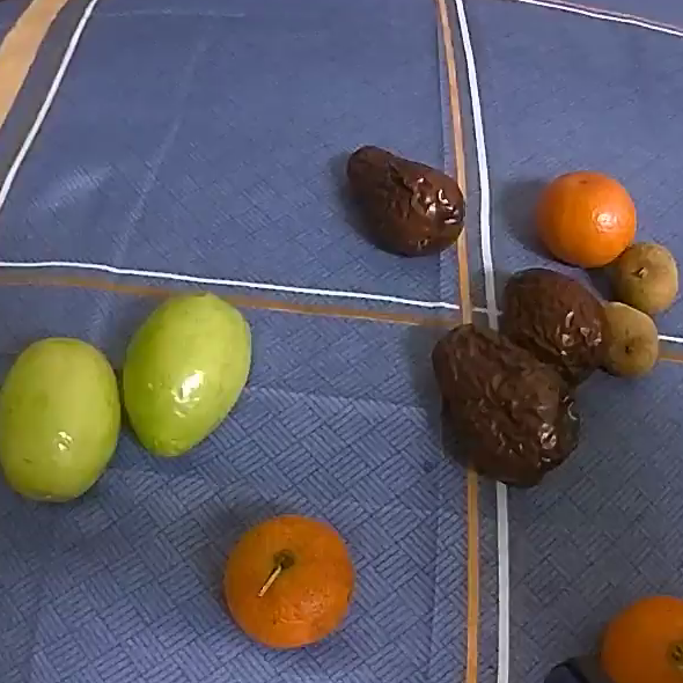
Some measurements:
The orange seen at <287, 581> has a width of 3.5cm.
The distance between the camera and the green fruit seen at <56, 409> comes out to 20.4cm.
